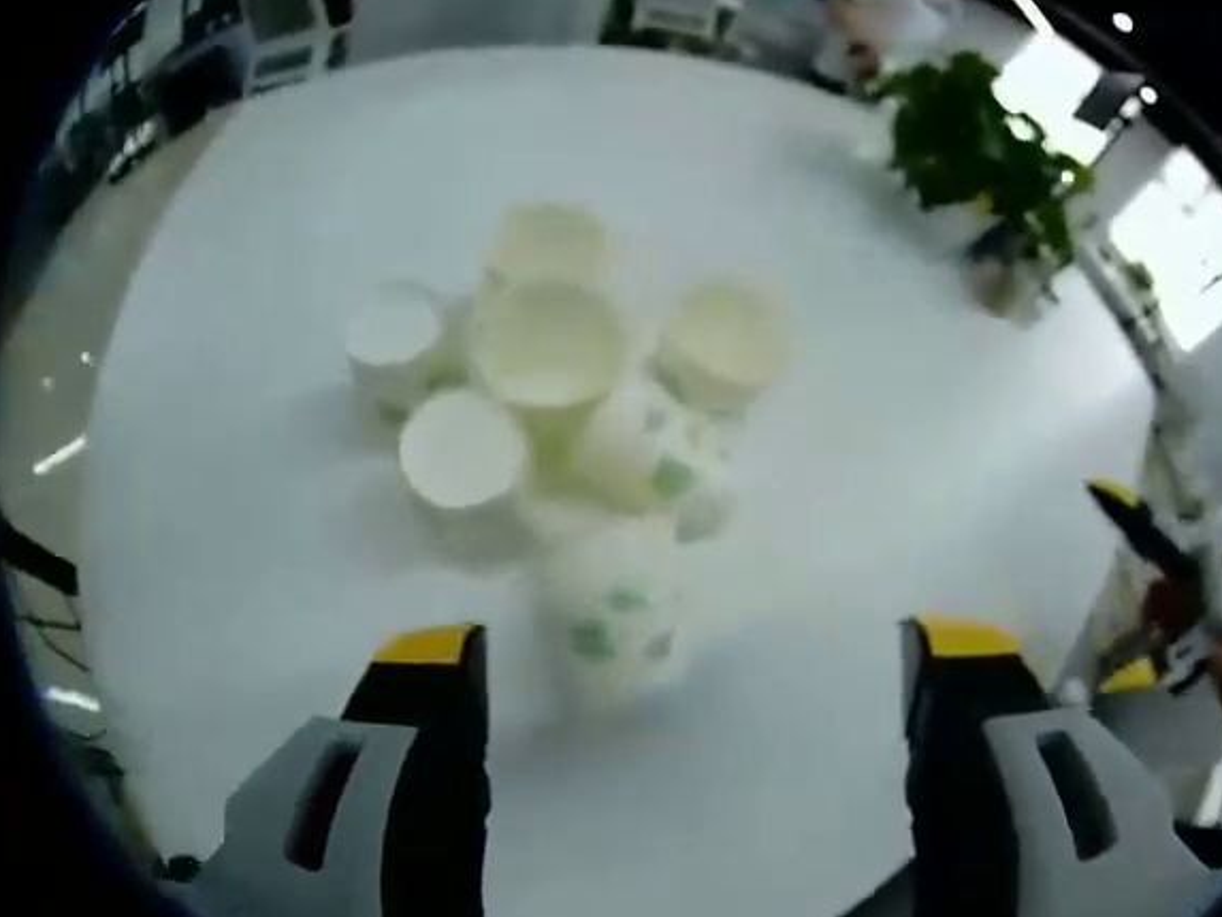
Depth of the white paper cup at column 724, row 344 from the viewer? 23.0 cm
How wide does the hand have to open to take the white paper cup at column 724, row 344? 6.1 cm
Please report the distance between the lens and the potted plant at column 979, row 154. 39.4 cm
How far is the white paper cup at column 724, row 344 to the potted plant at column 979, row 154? 48.8 cm
